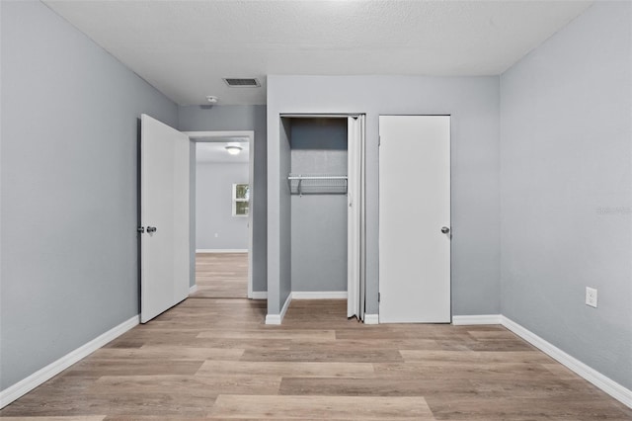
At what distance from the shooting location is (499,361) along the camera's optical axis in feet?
7.77

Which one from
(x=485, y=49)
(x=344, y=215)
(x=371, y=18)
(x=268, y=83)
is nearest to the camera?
(x=371, y=18)

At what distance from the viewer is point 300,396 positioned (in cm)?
192

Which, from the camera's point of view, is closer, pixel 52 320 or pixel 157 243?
pixel 52 320

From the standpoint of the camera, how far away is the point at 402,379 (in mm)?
2107

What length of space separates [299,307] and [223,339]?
1.09 m

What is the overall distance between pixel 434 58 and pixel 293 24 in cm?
131

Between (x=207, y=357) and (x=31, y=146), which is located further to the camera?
(x=207, y=357)

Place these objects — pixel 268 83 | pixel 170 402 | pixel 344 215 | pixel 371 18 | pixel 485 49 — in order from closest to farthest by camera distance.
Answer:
pixel 170 402
pixel 371 18
pixel 485 49
pixel 268 83
pixel 344 215

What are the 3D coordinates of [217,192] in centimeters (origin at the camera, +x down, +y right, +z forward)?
(-51, -276, 905)

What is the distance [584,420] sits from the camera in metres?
1.71

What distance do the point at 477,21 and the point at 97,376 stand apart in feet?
11.8

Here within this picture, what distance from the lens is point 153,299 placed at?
10.8 ft

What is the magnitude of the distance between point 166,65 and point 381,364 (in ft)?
10.3

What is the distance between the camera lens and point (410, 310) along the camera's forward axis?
3.15 m

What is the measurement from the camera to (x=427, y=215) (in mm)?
3141

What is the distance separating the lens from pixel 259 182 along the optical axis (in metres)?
4.18

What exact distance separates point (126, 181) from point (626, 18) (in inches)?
152

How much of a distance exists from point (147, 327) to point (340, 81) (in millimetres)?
3015

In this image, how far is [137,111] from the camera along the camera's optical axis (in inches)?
127

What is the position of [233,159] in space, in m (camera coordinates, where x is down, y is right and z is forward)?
(-1.34, -2.18, 8.52)

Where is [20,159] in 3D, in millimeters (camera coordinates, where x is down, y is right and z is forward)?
(-306, -1780, 1943)

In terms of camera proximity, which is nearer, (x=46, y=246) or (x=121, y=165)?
(x=46, y=246)
